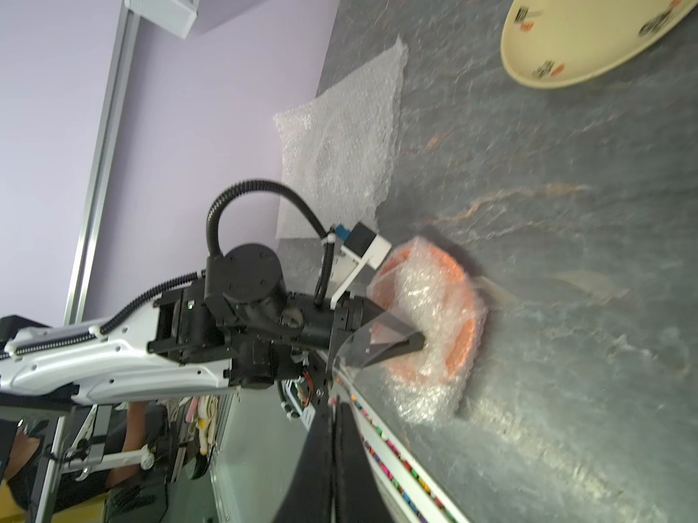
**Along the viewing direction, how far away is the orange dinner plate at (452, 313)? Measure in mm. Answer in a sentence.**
From the lens, the orange dinner plate at (452, 313) is about 316 mm away.

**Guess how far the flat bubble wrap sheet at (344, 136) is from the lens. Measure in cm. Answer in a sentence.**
The flat bubble wrap sheet at (344, 136) sits 54.7 cm from the camera.

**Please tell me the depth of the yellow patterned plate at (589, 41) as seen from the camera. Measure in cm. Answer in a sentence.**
The distance between the lens and the yellow patterned plate at (589, 41) is 27.1 cm.

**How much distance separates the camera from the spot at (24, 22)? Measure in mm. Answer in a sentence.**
The estimated depth of the spot at (24, 22) from the camera is 433 mm.

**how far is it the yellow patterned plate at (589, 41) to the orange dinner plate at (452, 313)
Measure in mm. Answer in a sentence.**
The yellow patterned plate at (589, 41) and the orange dinner plate at (452, 313) are 255 mm apart.

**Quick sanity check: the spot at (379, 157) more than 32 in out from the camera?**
No

